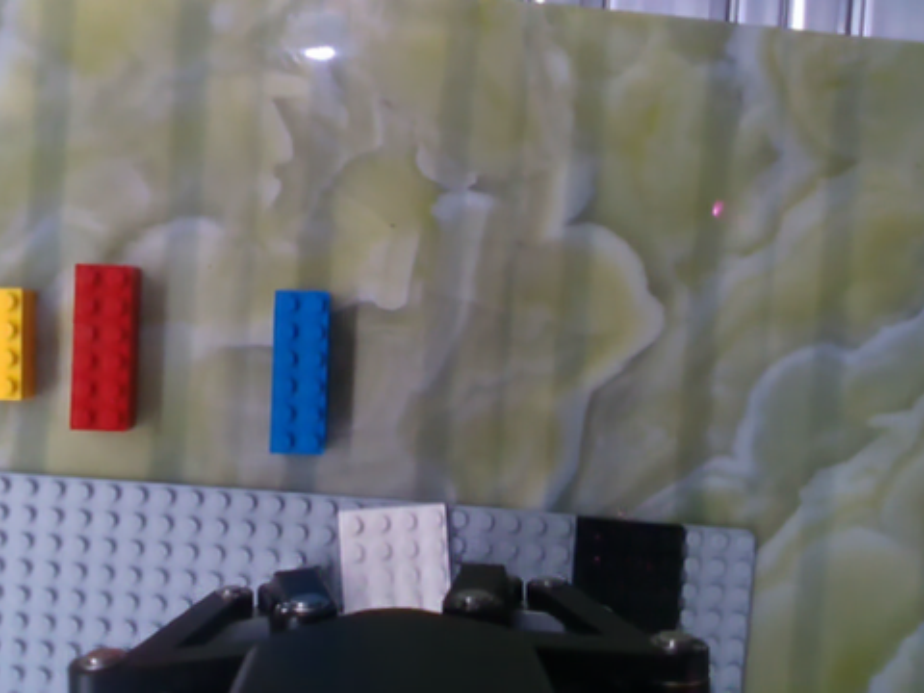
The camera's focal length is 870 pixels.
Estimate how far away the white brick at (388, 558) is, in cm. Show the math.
Physical size ≈ 3.1 cm
Endpoints: (339, 561), (448, 556)
Size in pixels = sqrt((448 - 339)^2 + (561 - 556)^2) = 109 px
Depth = focal length * physical size / size in pixels = 870 * 3.1 / 109 = 24.7 cm
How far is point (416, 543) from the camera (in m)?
0.246
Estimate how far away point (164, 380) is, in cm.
25.9
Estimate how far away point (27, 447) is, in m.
0.258
